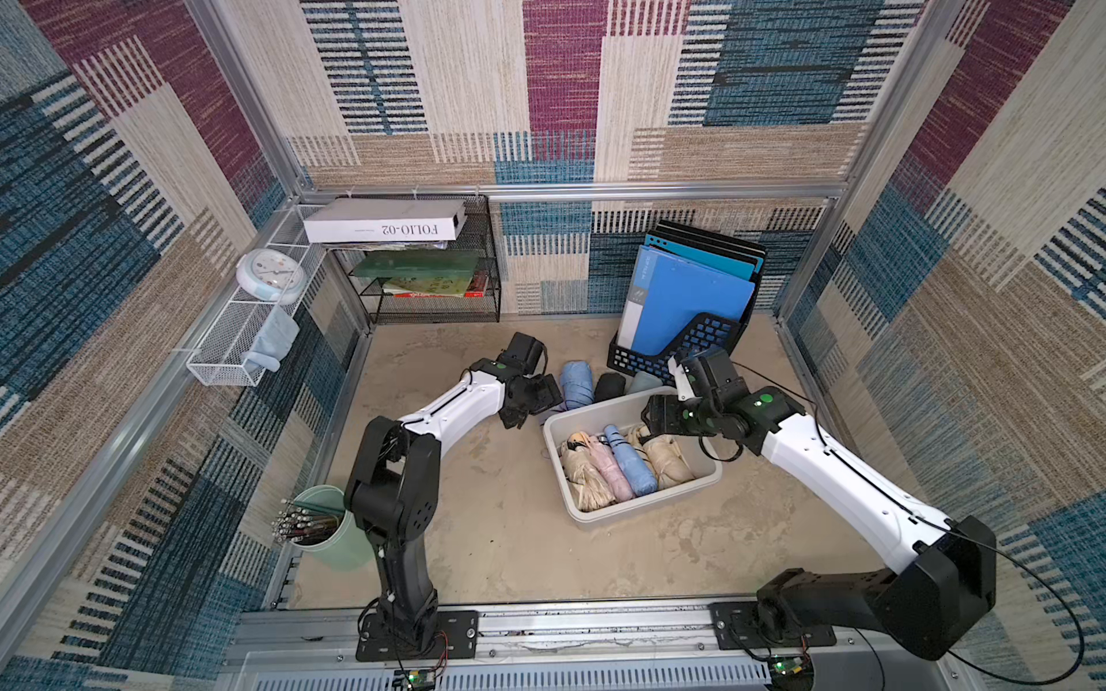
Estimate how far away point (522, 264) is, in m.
1.14
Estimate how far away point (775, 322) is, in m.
1.24
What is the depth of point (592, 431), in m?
0.93
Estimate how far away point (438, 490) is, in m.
0.54
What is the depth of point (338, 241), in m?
0.81
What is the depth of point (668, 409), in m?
0.72
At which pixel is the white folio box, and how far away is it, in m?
(339, 219), 0.811 m
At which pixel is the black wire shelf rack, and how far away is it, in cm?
(455, 281), 103.8 cm
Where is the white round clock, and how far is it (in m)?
(277, 276), 0.770 m
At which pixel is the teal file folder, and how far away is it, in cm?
(743, 264), 89.7 cm
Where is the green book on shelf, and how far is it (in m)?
(373, 264), 0.994 m
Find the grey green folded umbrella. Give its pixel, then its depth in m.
(641, 380), 1.051 m
